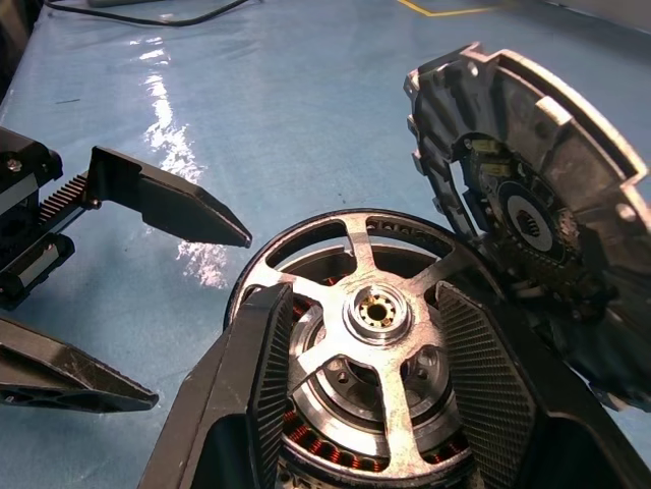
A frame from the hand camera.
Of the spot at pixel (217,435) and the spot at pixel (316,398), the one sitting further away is the spot at pixel (316,398).
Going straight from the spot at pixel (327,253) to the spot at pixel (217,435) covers 2.6 inches.
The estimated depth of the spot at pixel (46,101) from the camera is 12.7 inches.
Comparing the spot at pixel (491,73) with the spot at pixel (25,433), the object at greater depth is the spot at pixel (25,433).
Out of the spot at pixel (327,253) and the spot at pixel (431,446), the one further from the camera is the spot at pixel (327,253).
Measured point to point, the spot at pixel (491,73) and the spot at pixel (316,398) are 3.2 inches apart.
